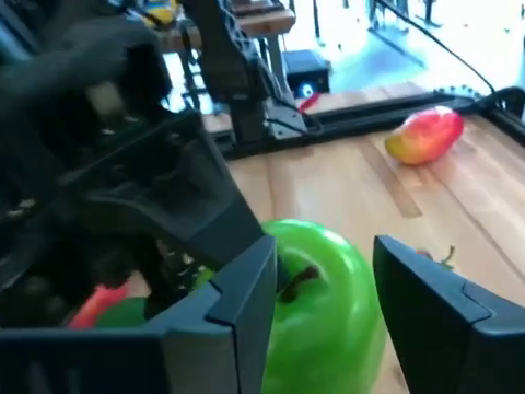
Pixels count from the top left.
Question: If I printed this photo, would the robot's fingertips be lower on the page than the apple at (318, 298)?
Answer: No

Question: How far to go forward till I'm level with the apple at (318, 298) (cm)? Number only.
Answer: 1.2

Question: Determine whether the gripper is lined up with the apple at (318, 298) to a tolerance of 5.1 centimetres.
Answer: Yes

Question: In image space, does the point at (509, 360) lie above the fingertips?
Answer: No

